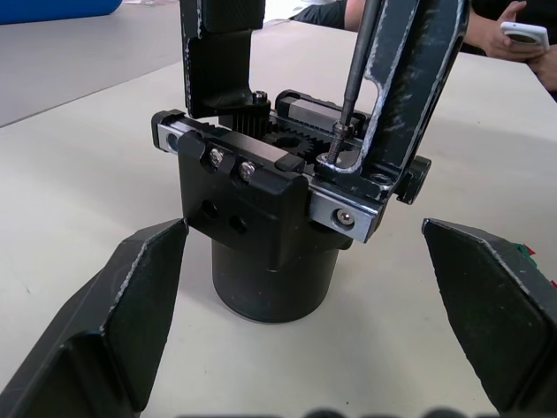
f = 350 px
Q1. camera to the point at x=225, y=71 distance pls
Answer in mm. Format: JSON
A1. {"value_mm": 106}

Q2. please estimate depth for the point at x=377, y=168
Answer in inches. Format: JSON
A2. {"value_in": 3}

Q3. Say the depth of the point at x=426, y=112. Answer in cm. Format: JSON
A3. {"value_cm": 7}

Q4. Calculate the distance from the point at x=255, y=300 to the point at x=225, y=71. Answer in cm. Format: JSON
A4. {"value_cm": 7}

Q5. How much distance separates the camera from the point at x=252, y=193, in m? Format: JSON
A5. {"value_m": 0.08}

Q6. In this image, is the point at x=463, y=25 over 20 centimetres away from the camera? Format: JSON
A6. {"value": false}

